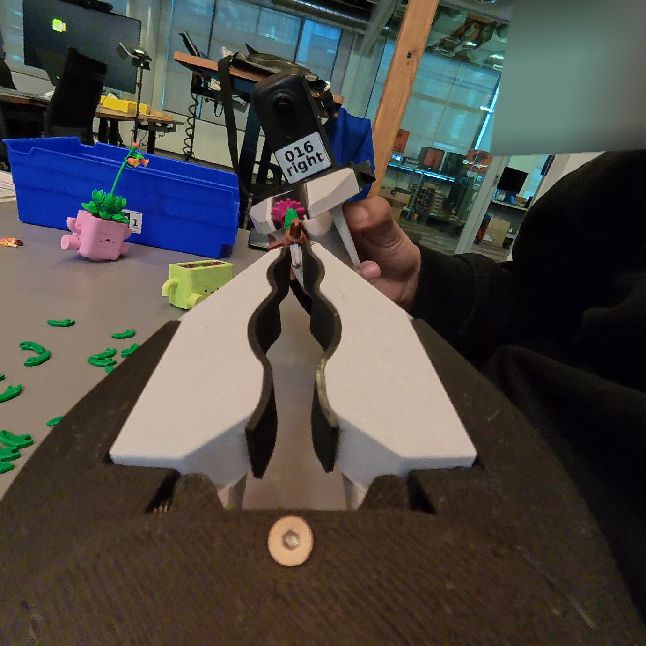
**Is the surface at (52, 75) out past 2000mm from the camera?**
yes

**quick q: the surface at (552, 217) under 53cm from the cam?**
yes

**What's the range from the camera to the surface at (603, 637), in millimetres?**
52mm

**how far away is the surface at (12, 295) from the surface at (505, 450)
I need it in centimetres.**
40.0cm

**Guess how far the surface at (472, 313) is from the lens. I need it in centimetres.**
33.0cm

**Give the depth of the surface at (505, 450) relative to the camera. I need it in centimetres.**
7.1cm

